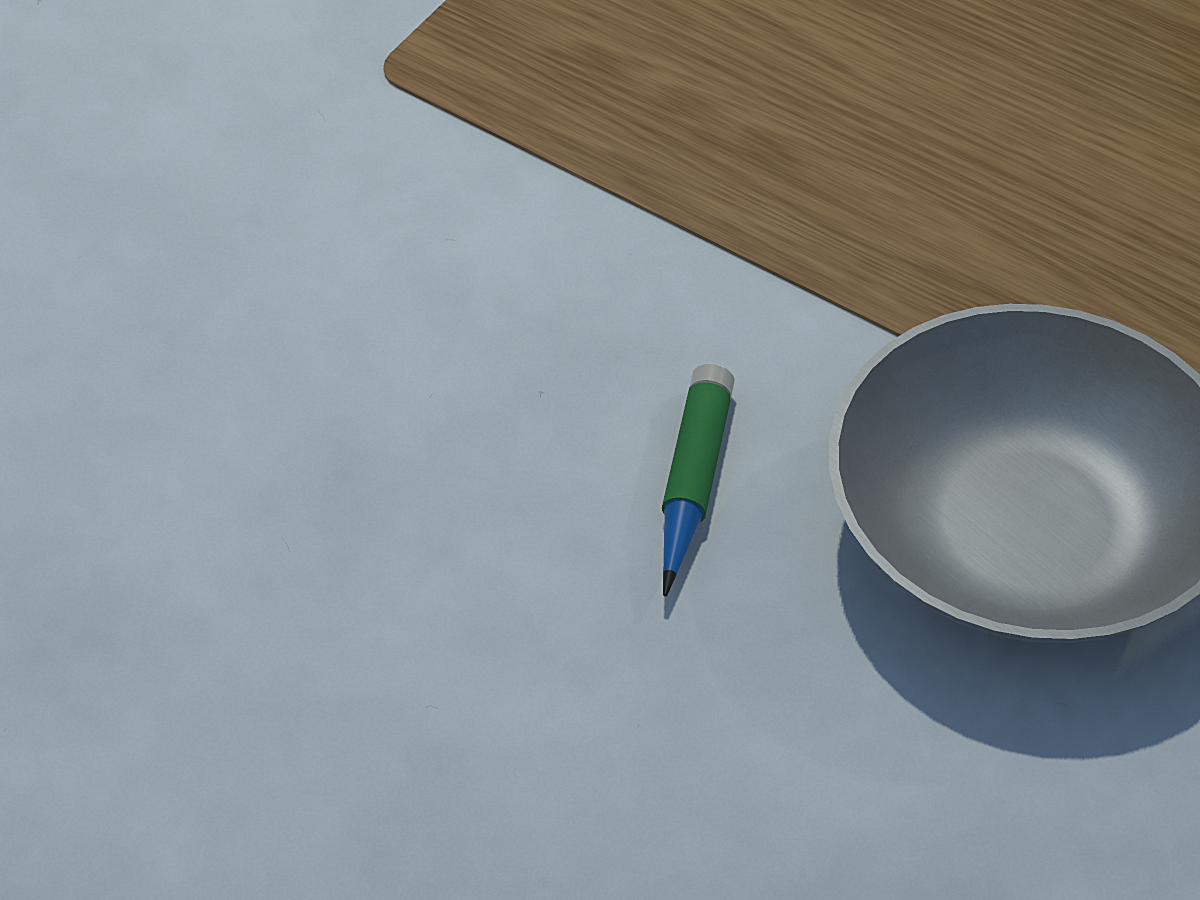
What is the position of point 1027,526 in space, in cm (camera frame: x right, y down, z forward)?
(13.3, 2.4, 80.5)

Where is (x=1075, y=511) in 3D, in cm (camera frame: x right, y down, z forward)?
(14.8, 1.9, 80.9)

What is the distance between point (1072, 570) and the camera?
0.795 meters

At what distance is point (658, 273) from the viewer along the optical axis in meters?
0.877

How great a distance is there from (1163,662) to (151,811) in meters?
0.304

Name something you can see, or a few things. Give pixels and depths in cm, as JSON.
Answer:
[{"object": "marker", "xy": [694, 463], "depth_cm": 81.0}]

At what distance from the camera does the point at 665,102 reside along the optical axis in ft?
3.033

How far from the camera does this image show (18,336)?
86.0 centimetres

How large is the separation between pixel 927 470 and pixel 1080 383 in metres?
0.057

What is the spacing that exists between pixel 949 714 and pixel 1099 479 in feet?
0.325

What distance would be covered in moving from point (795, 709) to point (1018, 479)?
0.110 meters

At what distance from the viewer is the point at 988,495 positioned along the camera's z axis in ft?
2.667

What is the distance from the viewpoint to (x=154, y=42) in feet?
3.104

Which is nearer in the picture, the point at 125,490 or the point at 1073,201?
the point at 125,490

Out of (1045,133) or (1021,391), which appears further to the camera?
(1045,133)

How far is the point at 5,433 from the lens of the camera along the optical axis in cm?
83.6

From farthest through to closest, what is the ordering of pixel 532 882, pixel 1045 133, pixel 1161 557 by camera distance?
pixel 1045 133 → pixel 1161 557 → pixel 532 882

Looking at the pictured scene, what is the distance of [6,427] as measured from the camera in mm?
837
